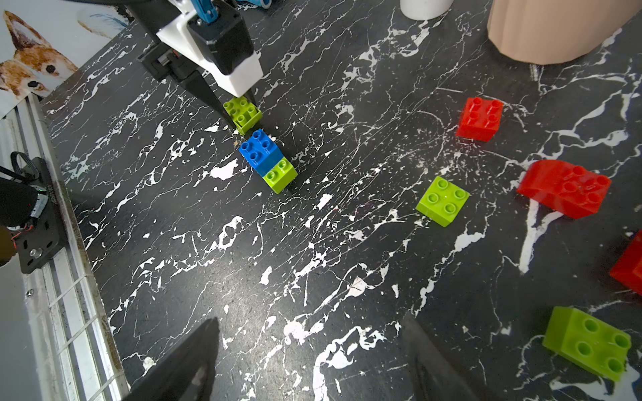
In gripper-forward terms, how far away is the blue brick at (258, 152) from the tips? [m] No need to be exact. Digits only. 0.16
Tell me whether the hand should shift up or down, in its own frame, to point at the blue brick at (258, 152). up
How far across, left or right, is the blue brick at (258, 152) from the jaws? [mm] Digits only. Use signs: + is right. -55
